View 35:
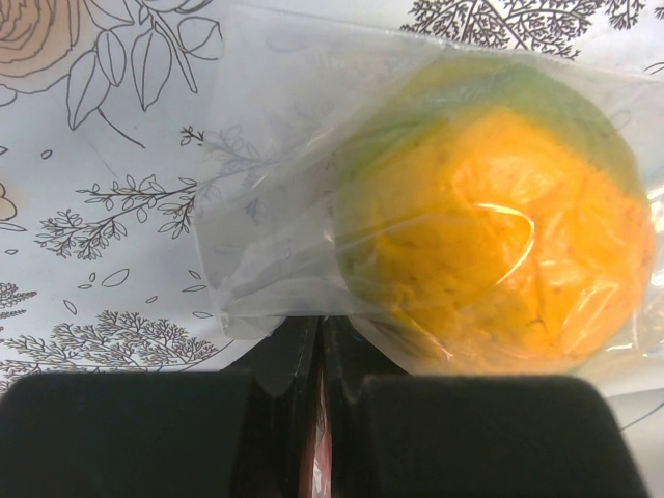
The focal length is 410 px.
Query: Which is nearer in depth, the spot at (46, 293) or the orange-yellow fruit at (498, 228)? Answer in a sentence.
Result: Of the spot at (46, 293) and the orange-yellow fruit at (498, 228), the shallower in depth is the orange-yellow fruit at (498, 228).
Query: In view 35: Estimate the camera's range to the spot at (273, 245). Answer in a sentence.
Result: The spot at (273, 245) lies at roughly 12.8 centimeters from the camera.
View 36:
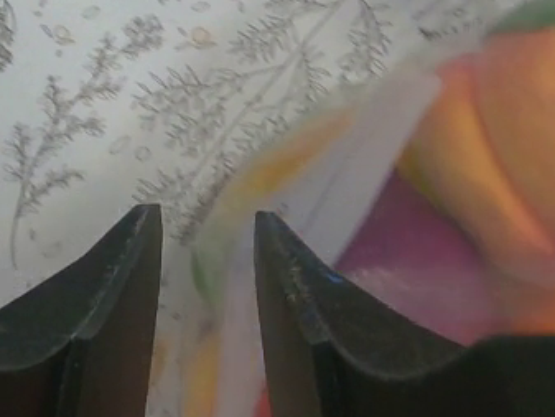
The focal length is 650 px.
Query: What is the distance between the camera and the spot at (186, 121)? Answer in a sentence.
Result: In camera coordinates, the spot at (186, 121) has a depth of 29.8 centimeters.
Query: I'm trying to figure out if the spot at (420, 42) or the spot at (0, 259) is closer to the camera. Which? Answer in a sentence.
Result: Between the spot at (420, 42) and the spot at (0, 259), the one that comes first in depth is the spot at (0, 259).
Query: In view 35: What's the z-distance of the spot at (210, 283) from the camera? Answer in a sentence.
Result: The estimated depth of the spot at (210, 283) from the camera is 13.6 centimeters.
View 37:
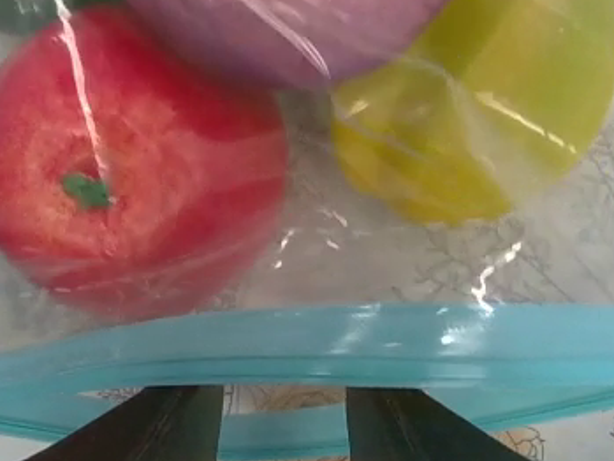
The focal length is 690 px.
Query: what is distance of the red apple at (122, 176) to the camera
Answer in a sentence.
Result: The red apple at (122, 176) is at a depth of 15.4 centimeters.
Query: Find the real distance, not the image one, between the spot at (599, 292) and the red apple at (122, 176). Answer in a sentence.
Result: The vector from the spot at (599, 292) to the red apple at (122, 176) has a length of 13.7 centimeters.
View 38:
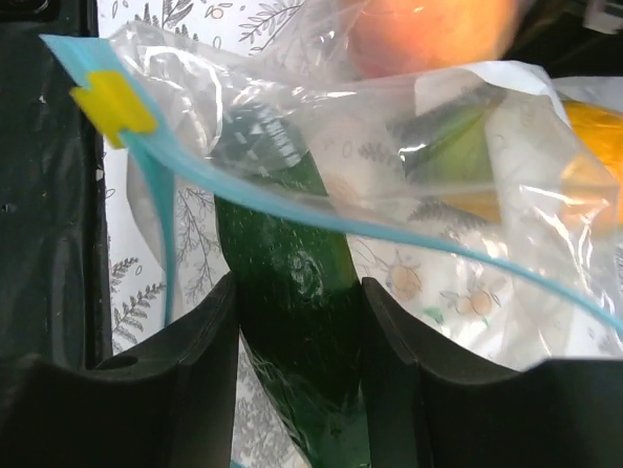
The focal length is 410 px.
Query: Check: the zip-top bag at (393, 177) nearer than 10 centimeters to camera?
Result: No.
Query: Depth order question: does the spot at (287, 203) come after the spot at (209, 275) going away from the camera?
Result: No.
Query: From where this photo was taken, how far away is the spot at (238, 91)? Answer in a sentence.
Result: The camera sees the spot at (238, 91) at a depth of 18.1 centimeters.
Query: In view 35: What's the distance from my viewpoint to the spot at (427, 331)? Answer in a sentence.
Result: Along the camera's viewing axis, the spot at (427, 331) is 10.4 centimeters out.
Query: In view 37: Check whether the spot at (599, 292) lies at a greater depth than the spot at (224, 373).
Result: Yes.
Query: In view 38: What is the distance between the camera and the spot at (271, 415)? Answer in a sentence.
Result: The photo places the spot at (271, 415) at a depth of 21.6 centimeters.
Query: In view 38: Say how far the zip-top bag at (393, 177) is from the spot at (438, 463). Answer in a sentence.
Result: Between the zip-top bag at (393, 177) and the spot at (438, 463), the distance is 14.8 centimeters.
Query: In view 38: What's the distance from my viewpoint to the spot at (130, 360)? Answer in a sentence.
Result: The estimated depth of the spot at (130, 360) from the camera is 7.5 centimeters.
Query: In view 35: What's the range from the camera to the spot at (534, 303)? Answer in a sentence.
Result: The photo places the spot at (534, 303) at a depth of 9.5 centimeters.
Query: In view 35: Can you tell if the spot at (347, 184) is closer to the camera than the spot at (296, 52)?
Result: No.
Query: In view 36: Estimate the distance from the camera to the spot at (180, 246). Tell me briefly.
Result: The spot at (180, 246) is at a depth of 29.9 centimeters.
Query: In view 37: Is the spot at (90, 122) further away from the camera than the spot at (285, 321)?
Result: Yes.
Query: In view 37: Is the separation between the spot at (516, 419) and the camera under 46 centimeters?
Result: Yes.
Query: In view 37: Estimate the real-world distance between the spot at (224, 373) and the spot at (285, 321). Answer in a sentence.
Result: A string stretched from the spot at (224, 373) to the spot at (285, 321) would measure 1.5 centimeters.
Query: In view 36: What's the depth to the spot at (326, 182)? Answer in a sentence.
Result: From where the picture was taken, the spot at (326, 182) is about 18.5 centimeters away.
